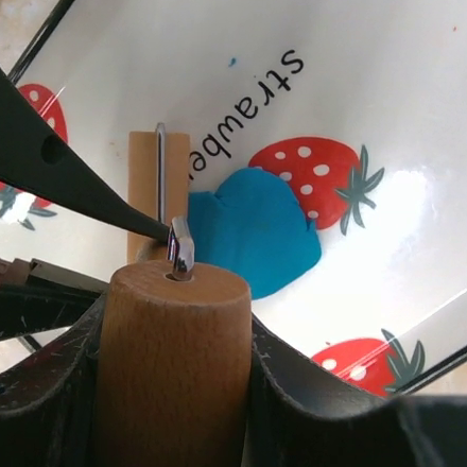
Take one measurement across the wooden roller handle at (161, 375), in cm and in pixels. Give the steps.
True size ≈ 2.7 cm
Endpoints: (97, 371), (248, 382)
Size in pixels = √((248 - 97)² + (382 - 371)²) = 151 px
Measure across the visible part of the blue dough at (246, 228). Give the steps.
True size ≈ 6.4 cm
Endpoints: (219, 186), (283, 285)
Size in pixels = √((283 - 219)² + (285 - 186)²) = 118 px
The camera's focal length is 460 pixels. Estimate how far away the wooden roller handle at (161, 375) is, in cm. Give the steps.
Depth = focal length · true size / size in pixels = 460 · 2.7 / 151 = 8.2 cm
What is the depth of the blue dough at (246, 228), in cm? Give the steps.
Depth = focal length · true size / size in pixels = 460 · 6.4 / 118 = 24.9 cm
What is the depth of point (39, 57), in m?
0.253
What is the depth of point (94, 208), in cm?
13.7
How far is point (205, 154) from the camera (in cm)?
24.3
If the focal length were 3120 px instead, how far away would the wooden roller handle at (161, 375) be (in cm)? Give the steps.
Depth = focal length · true size / size in pixels = 3120 · 2.7 / 151 = 55.8 cm
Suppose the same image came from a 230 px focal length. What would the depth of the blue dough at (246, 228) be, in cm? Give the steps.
Depth = focal length · true size / size in pixels = 230 · 6.4 / 118 = 12.5 cm
